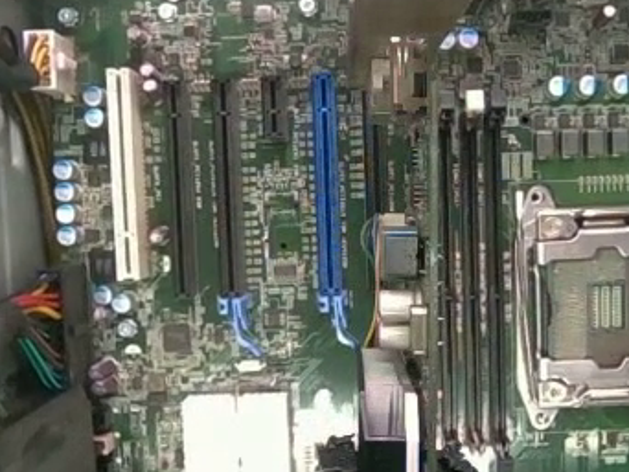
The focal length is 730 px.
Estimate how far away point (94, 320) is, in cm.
30.3
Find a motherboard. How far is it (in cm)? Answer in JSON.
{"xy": [547, 191], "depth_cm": 30.2}
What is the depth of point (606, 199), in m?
0.30
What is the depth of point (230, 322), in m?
0.31
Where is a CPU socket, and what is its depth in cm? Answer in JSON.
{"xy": [604, 318], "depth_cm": 30.3}
